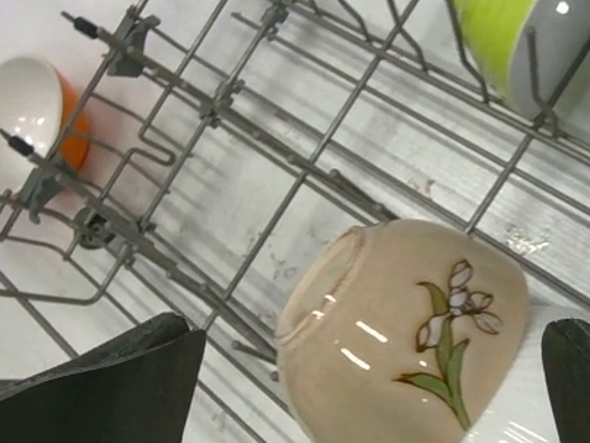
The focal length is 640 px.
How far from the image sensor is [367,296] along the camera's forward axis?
0.230m

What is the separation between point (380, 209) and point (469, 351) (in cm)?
19.3

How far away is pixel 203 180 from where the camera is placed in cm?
48.4

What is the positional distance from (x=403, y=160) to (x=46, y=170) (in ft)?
0.780

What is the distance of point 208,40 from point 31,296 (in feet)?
0.749

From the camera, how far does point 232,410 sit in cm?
43.1

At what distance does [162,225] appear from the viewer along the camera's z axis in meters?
0.496

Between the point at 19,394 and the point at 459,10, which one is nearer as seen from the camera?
the point at 19,394

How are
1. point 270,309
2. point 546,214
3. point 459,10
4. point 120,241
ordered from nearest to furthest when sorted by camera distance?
1. point 459,10
2. point 546,214
3. point 270,309
4. point 120,241

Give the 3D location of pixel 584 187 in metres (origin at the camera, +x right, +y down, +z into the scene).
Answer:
(0.164, -0.019, 0.342)

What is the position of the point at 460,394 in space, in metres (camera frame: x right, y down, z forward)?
(0.058, 0.060, 0.214)

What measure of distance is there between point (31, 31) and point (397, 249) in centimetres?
50.5

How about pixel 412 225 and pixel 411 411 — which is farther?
pixel 412 225

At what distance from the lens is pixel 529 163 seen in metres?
0.362

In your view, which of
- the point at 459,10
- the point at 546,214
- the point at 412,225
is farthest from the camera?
the point at 546,214

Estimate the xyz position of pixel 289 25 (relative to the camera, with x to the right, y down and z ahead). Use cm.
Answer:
(-0.2, -14.2, 47.2)

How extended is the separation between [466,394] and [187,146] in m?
0.298

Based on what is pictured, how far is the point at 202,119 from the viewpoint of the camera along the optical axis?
0.461 m

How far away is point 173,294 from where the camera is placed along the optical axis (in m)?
0.474

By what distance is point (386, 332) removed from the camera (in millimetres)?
222

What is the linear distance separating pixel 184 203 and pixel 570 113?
28.0cm

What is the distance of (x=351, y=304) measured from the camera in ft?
0.760

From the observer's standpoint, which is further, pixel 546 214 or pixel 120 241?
pixel 120 241
